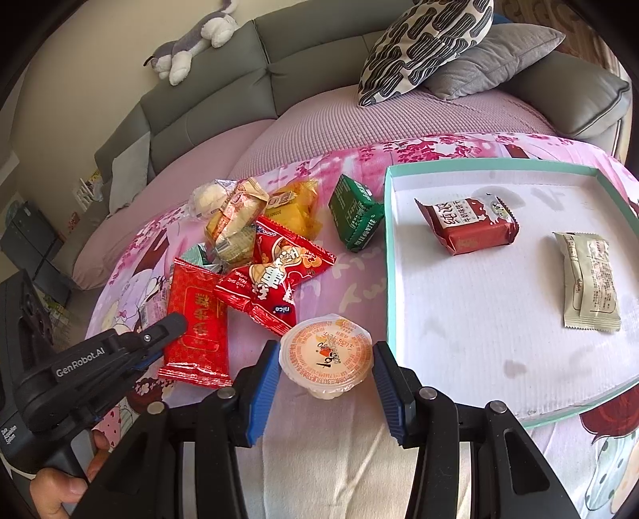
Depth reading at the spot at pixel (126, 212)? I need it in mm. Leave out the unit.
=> 781
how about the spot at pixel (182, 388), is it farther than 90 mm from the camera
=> yes
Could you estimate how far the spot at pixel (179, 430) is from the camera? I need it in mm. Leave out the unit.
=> 62
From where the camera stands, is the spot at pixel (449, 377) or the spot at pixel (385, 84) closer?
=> spot at pixel (449, 377)
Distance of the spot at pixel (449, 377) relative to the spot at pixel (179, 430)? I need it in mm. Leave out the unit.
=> 142
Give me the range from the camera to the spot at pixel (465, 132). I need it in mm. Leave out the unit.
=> 273
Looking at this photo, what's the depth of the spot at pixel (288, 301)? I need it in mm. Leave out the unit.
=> 175
